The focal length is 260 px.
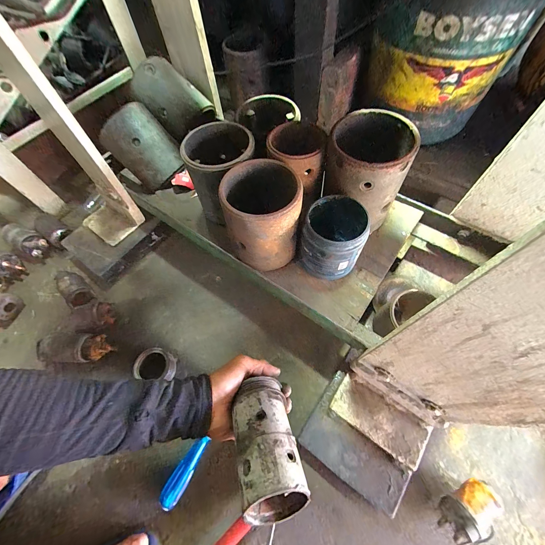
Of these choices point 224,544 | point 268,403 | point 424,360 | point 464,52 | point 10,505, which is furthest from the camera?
point 464,52

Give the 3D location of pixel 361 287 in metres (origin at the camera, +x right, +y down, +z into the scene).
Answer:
(0.140, 0.024, 0.412)

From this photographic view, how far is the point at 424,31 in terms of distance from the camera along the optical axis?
45.7cm

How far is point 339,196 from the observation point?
37.7 cm

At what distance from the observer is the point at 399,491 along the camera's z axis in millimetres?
351

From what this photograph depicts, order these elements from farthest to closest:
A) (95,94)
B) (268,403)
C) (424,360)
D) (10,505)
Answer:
(95,94)
(10,505)
(268,403)
(424,360)

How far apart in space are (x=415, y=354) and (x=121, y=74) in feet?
2.733

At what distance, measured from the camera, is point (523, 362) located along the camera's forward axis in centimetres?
17.1

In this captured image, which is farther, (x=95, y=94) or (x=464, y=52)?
(x=95, y=94)

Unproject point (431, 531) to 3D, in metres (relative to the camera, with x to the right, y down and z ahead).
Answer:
(0.225, 0.366, 0.367)

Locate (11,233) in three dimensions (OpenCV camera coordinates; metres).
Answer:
(-0.606, -0.091, 0.603)

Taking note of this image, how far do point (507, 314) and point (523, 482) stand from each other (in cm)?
44.3

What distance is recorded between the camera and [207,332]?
0.514 m

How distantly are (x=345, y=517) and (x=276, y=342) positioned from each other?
27.2 cm

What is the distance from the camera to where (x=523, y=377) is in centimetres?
18.3

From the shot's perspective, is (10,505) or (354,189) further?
(10,505)

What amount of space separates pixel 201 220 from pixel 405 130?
35.7 centimetres

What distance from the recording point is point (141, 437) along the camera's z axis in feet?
0.910

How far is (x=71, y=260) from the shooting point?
624mm

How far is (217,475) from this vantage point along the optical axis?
0.413 m

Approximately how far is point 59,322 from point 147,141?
16.45 inches

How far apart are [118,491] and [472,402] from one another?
0.515 meters

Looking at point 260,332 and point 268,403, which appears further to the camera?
point 260,332
